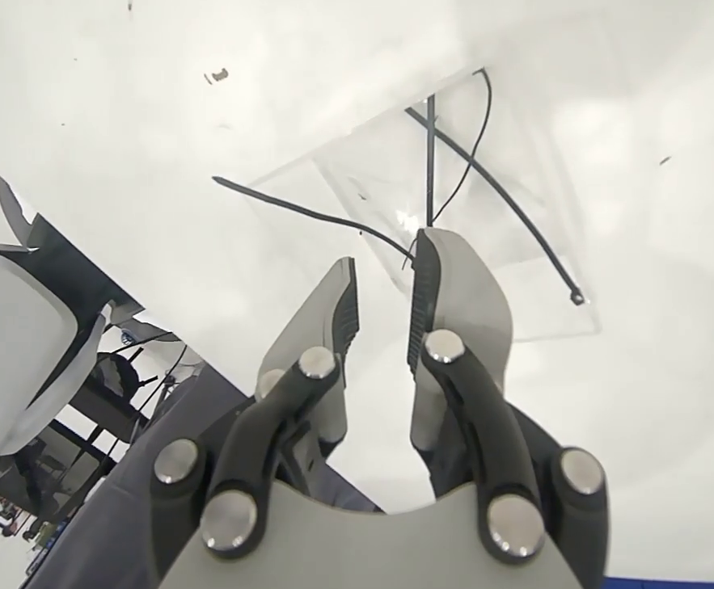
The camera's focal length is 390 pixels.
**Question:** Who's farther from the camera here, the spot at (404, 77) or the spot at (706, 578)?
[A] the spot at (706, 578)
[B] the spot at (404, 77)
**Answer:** A

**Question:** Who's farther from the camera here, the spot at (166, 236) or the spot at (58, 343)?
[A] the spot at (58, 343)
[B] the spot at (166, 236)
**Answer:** A

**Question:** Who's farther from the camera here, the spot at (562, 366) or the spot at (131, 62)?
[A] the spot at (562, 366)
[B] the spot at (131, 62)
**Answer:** A

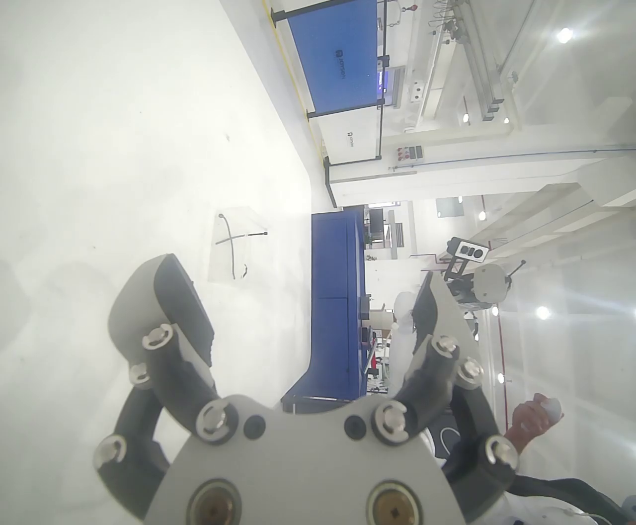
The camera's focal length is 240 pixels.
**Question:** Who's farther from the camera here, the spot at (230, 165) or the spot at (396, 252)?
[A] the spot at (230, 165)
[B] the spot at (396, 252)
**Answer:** B

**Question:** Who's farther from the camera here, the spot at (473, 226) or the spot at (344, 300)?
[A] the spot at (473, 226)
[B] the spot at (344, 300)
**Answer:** A

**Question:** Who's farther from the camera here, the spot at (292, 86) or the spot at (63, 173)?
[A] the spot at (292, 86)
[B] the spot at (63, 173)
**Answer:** A

